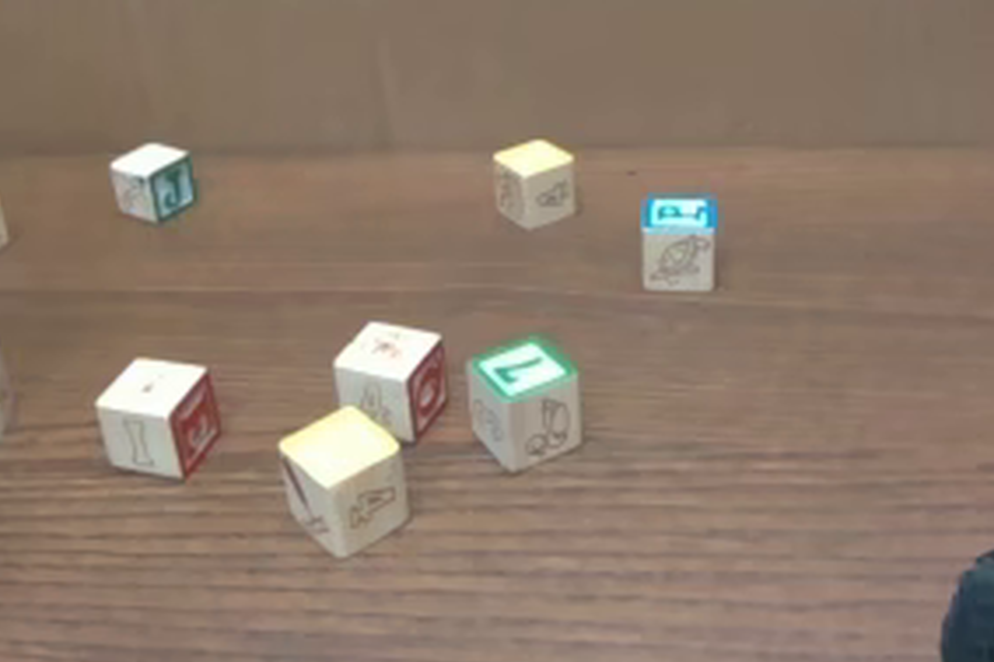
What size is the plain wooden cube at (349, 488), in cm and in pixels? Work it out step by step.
Physical size ≈ 4.1 cm
Edges: (315, 425), (378, 539)
Size in the image = sqrt((378 - 315)^2 + (539 - 425)^2) = 130 px
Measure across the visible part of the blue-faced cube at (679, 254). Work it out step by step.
Physical size ≈ 3.9 cm
Edges: (679, 197), (679, 288)
Size in the image = 288 - 197 = 91 px
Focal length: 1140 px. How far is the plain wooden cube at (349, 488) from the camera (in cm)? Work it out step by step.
Depth = focal length * physical size / size in the image = 1140 * 4.1 / 130 = 36.0 cm
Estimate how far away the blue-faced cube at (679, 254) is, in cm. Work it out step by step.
Depth = focal length * physical size / size in the image = 1140 * 3.9 / 91 = 48.9 cm
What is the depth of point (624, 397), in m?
0.422
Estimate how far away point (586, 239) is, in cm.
53.7
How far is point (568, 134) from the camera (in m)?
0.635
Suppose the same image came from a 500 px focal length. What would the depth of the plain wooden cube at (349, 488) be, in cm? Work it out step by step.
Depth = focal length * physical size / size in the image = 500 * 4.1 / 130 = 15.8 cm
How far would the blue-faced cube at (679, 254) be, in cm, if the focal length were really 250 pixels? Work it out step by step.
Depth = focal length * physical size / size in the image = 250 * 3.9 / 91 = 10.7 cm
